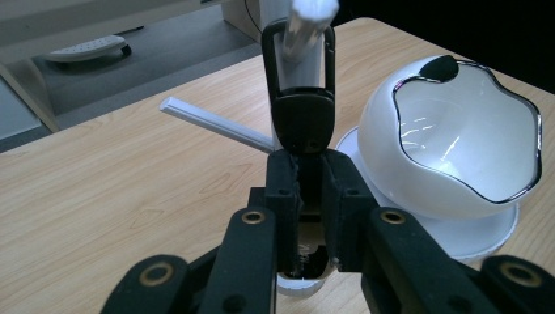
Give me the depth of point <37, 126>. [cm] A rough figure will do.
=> Maybe 118 cm.
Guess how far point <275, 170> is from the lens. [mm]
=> Depth: 95 mm.
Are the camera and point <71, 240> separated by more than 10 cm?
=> Yes.
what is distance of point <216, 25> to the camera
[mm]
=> About 1851 mm from the camera.
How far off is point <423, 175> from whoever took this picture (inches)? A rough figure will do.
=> Depth: 7 in.
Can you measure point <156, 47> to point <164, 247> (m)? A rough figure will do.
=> 1.73 m
